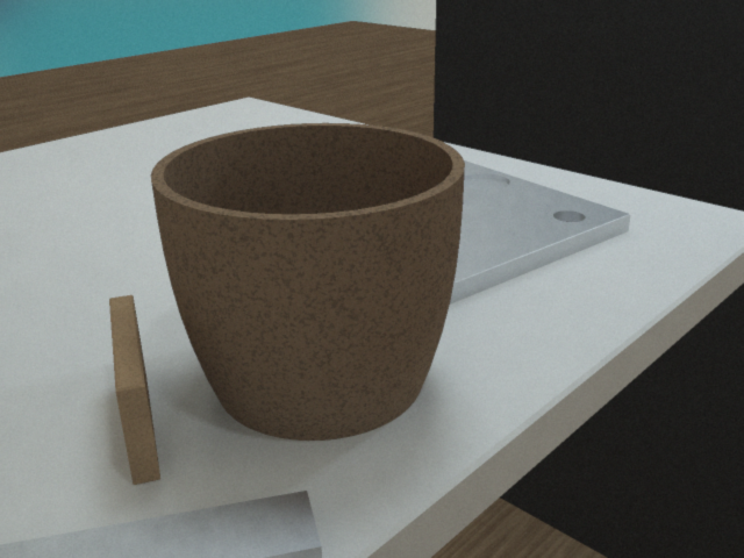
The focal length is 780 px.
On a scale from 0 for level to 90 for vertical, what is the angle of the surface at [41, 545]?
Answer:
about 0°
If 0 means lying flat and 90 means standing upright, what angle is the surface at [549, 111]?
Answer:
about 90°
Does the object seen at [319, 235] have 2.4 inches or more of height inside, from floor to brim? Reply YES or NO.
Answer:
YES
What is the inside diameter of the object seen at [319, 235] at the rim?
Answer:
about 4.6 inches
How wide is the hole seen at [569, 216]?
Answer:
about 0.8 inches
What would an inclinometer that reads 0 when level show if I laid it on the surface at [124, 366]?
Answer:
about 0°
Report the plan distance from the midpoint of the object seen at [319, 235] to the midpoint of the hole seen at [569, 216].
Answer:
about 8.9 inches
